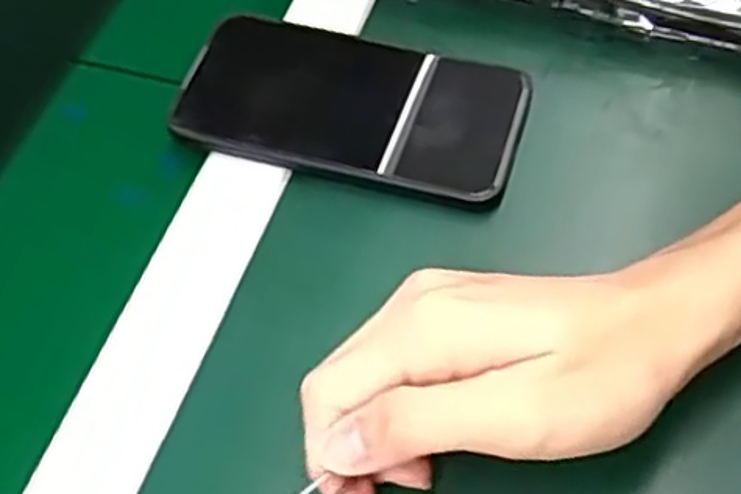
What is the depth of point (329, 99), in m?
0.44
